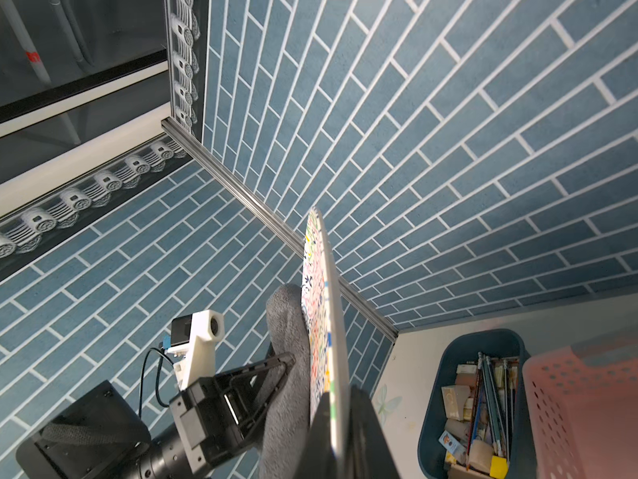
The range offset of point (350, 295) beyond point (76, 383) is 32.1 cm.
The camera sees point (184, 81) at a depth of 69.5 cm.
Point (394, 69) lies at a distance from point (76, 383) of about 80.4 cm.
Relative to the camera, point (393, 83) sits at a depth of 43.1 cm.
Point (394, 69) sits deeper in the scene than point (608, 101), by 11.8 cm.
